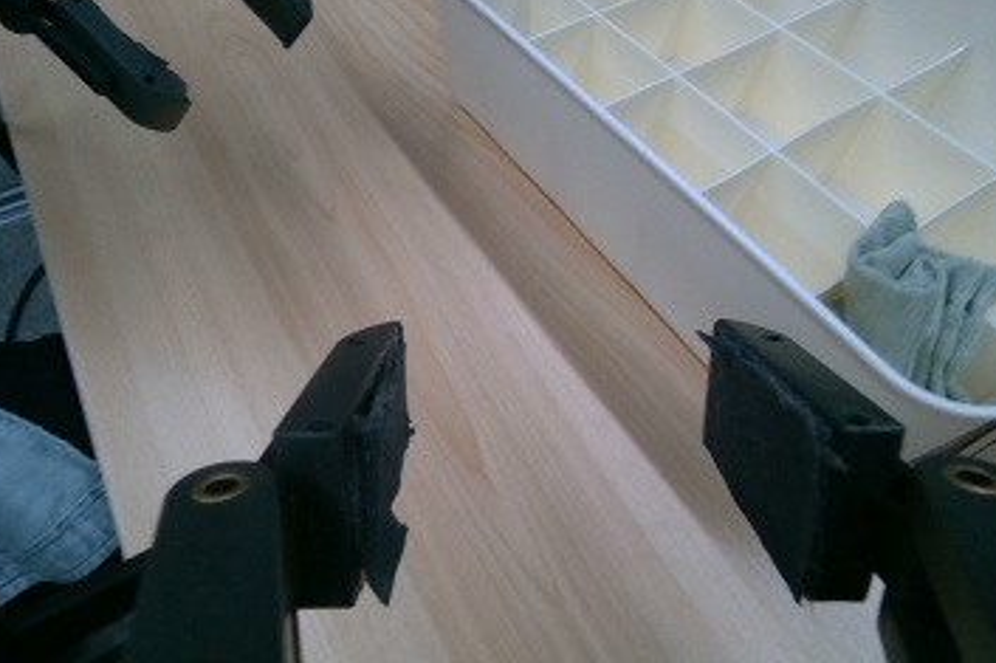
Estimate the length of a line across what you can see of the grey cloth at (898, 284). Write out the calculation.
Real size: about 5.1 cm
Opposite edges: (851, 254), (981, 338)
Size in pixels = sqrt((981 - 851)^2 + (338 - 254)^2) = 155 px
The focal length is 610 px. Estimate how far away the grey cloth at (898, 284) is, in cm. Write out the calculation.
Depth = focal length * real size / size in pixels = 610 * 5.1 / 155 = 20.1 cm
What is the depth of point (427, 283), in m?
0.270
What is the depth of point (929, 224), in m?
0.225
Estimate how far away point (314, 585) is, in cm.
7.4
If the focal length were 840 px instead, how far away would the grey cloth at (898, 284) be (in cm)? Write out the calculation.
Depth = focal length * real size / size in pixels = 840 * 5.1 / 155 = 27.6 cm
